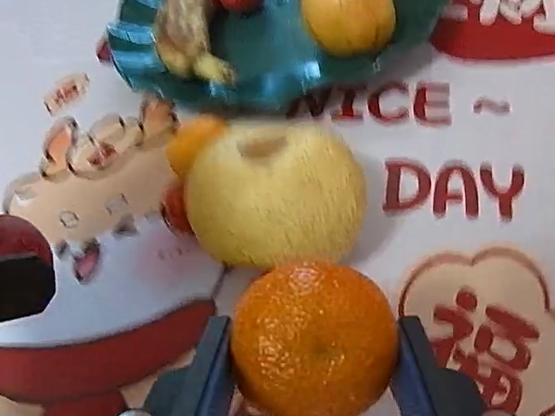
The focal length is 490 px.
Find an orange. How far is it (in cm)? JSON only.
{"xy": [314, 344], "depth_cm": 9.7}
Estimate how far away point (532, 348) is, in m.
0.183
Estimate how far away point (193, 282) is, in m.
0.225
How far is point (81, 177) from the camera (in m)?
0.275
